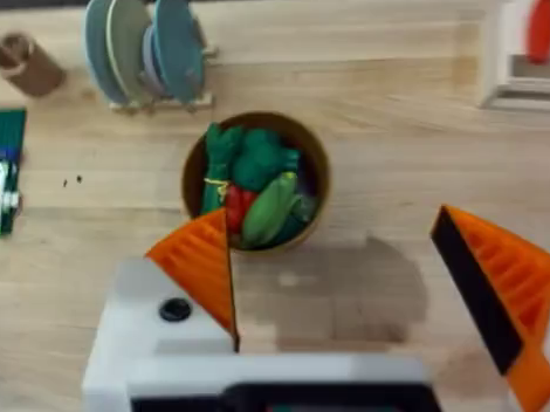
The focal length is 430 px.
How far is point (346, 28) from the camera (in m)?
0.51
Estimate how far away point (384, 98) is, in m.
0.49
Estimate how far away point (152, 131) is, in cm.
52.4
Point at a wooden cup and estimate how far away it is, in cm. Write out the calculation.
Position in the image: (36, 74)
Endpoints: (11, 81), (42, 49)
Apparent size = √((42 - 11)² + (81 - 49)²) = 45 px
Actual size ≈ 5.3 cm
Distance from the camera = focal length · actual size / apparent size = 430 · 5.3 / 45 = 50.6 cm
